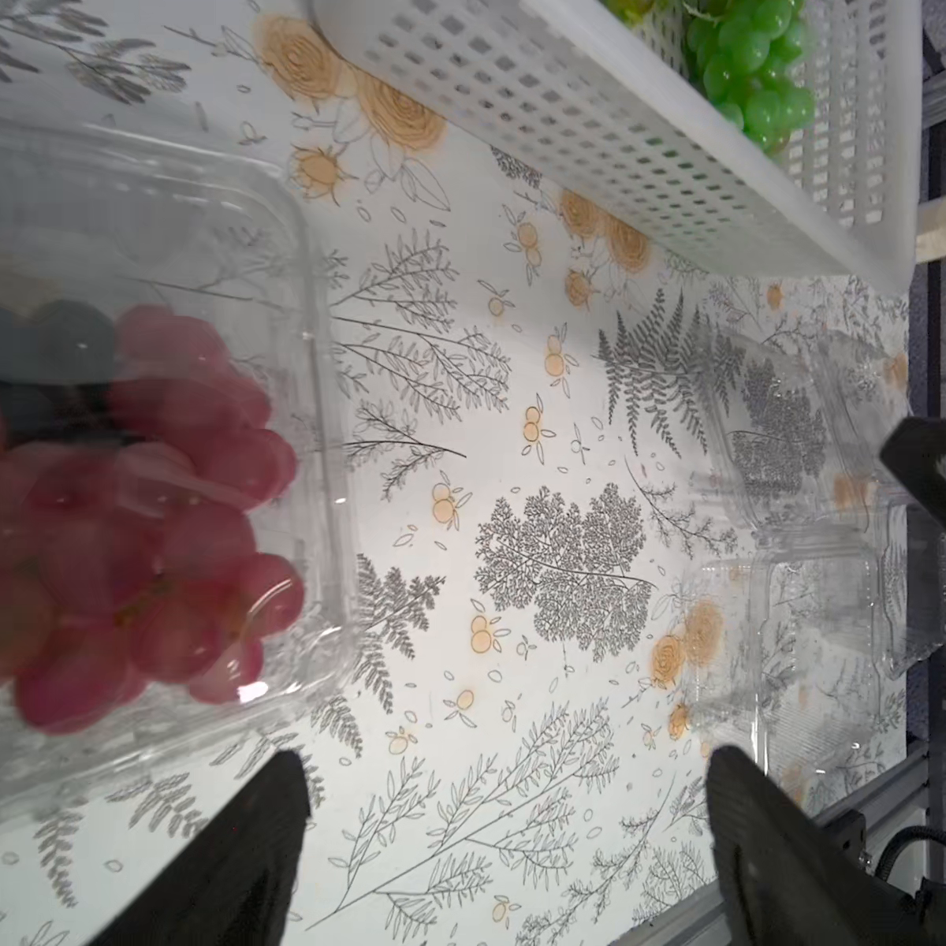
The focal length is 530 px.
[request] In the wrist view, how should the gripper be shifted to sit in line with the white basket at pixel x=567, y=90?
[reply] Right 2.4 cm / up 11.5 cm
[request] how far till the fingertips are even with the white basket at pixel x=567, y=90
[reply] 15.7 cm
